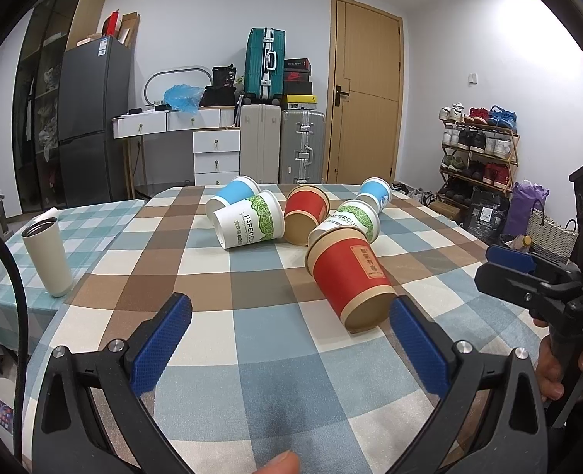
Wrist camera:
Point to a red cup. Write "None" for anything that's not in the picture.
(348,279)

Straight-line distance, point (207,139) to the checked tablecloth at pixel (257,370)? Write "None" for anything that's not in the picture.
1.871 m

